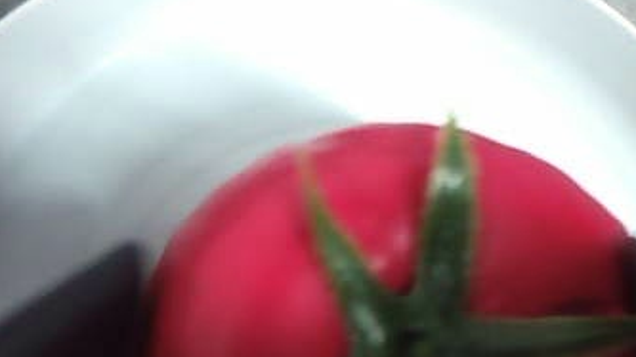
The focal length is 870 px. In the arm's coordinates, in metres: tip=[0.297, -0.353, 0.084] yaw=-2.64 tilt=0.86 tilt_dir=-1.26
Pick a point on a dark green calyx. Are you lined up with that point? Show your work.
Dark green calyx: pixel (421, 338)
Where the gripper would land if lowered straight down: (399, 260)
Gap right in the picture ≈ -0.001 m
Gap up in the picture ≈ -0.013 m
Picture right, in the arm's axes = (cos(yaw), sin(yaw)) = (cos(-2.64), sin(-2.64)) = (-0.877, -0.481)
Picture up, in the arm's axes = (-sin(yaw), cos(yaw)) = (0.481, -0.877)
Move = gap right * picture right + gap up * picture up = -0.001 * (-0.877, -0.481) + (-0.013) * (0.481, -0.877) = (-0.005, 0.012) m
New position = tip + move = (0.297, -0.353) + (-0.005, 0.012) = (0.292, -0.341) m
Length of the move = sqrt((-0.005)^2 + 0.012^2) = 0.013 m
Lined up (within 0.02 m)? 0.013 < 0.02, so yes
